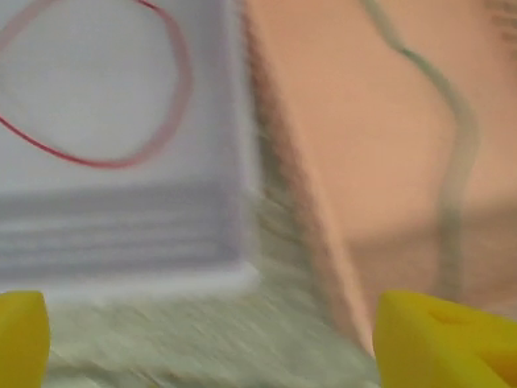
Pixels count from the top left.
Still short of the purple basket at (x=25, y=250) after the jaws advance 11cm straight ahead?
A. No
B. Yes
B. Yes
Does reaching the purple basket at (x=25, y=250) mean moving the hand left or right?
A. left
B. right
A. left
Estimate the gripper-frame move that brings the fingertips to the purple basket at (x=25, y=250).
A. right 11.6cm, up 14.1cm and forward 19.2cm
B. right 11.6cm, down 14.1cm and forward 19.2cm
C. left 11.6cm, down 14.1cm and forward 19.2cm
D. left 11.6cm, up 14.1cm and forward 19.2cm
C. left 11.6cm, down 14.1cm and forward 19.2cm
